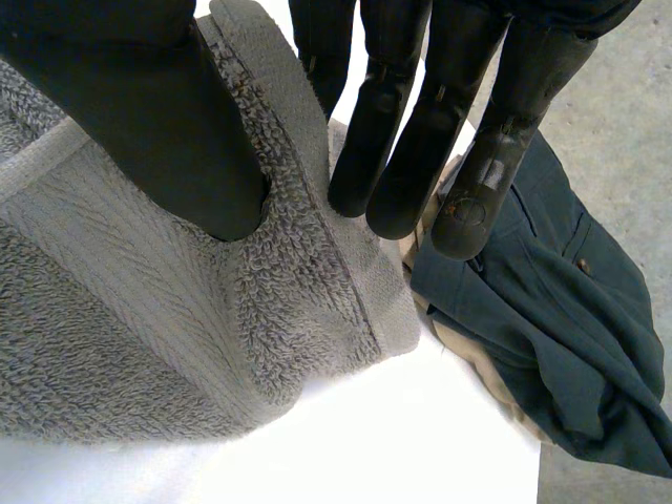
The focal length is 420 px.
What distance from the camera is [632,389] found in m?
0.26

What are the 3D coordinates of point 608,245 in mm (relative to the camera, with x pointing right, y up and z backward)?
(256, 3, -380)

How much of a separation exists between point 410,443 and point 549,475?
2.912ft

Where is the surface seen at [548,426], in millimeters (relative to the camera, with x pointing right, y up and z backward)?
(154, -127, -293)

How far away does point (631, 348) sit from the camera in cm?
29.0

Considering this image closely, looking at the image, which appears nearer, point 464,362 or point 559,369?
point 559,369

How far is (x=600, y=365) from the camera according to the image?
10.49 inches

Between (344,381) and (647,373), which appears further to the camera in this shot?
(647,373)

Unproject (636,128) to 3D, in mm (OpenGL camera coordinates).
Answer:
(421, 166, -566)

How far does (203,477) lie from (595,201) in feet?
2.20

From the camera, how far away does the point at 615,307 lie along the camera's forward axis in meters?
0.29

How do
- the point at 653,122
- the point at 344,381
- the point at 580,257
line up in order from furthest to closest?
the point at 653,122, the point at 580,257, the point at 344,381

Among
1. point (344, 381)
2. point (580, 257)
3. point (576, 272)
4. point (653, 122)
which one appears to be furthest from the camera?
point (653, 122)

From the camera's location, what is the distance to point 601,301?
0.29m

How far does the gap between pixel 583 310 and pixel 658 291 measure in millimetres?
495

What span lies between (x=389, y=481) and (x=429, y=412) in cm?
5.8

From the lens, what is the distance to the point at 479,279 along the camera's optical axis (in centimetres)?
27.3

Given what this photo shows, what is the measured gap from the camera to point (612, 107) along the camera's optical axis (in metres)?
0.57

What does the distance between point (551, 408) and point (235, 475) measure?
22.6 cm

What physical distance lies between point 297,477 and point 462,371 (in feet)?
0.54

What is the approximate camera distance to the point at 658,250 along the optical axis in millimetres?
620

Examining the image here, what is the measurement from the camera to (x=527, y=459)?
31.9 cm

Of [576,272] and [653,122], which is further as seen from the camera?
[653,122]
